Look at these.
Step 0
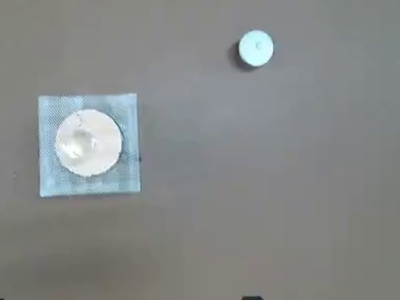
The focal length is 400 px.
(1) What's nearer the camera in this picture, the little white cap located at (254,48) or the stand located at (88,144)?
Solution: The stand.
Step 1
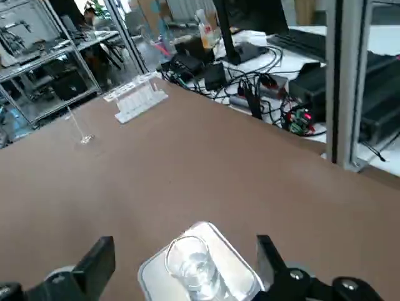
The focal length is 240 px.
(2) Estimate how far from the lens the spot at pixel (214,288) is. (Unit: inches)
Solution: 13.1 in.
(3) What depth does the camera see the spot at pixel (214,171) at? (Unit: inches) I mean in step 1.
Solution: 22.5 in.
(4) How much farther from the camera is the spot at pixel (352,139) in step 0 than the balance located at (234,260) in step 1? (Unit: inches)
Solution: 12.7 in.
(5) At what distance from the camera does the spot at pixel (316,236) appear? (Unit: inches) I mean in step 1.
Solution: 15.0 in.
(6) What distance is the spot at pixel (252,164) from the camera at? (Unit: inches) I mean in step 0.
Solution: 25.7 in.
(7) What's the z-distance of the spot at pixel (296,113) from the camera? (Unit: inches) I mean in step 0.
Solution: 26.1 in.
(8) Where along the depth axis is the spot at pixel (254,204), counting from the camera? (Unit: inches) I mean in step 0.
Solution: 25.7 in.
